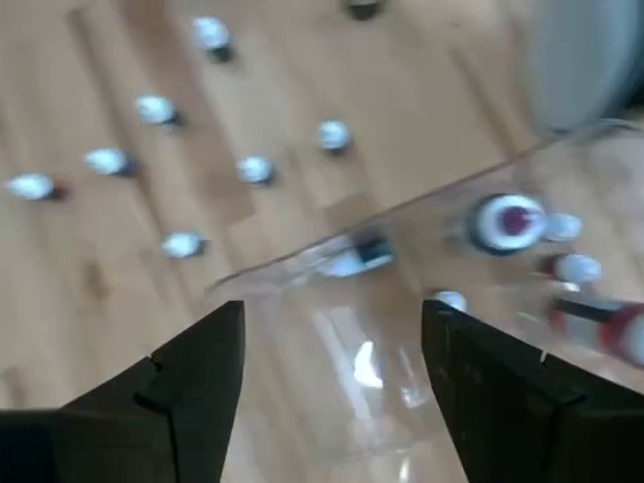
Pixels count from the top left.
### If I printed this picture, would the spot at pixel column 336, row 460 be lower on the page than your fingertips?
yes

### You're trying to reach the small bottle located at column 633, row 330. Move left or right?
right

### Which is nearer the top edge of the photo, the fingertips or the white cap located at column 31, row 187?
the white cap located at column 31, row 187

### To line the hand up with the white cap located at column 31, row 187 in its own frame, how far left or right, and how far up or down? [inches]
8.6 to the left, 0.8 down

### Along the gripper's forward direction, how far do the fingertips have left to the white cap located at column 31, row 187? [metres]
0.232

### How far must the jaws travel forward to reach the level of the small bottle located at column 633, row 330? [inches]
3.7

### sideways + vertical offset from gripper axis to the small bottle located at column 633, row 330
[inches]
6.2 to the right, 2.4 down

